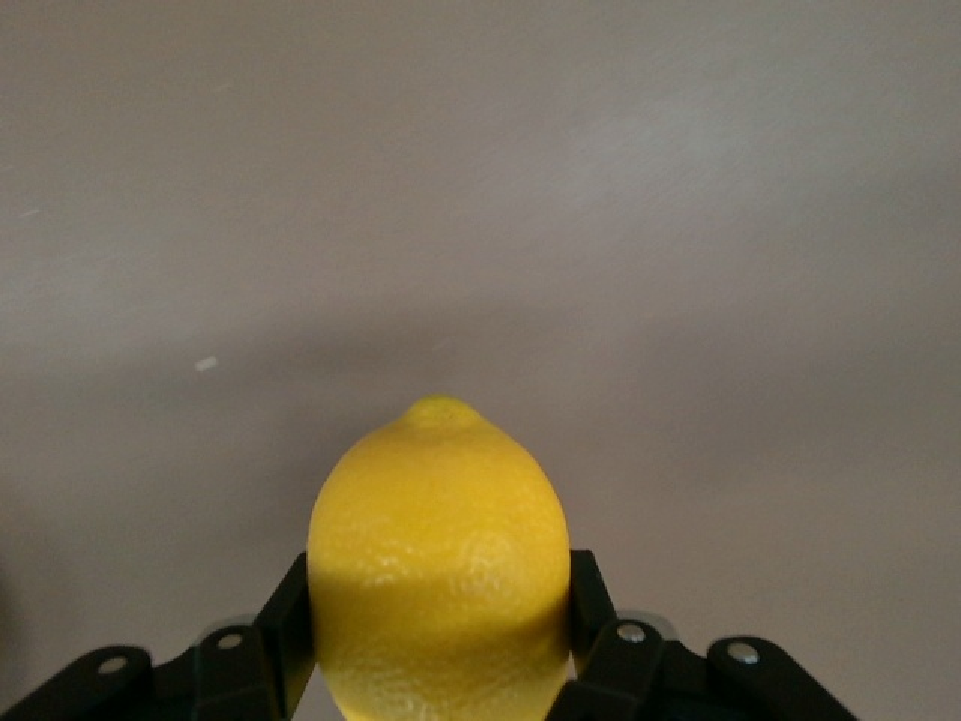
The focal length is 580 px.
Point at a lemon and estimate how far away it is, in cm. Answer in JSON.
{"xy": [439, 547], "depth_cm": 11.8}
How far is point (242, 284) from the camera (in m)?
0.280
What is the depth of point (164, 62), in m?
0.261
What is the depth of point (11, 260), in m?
0.278
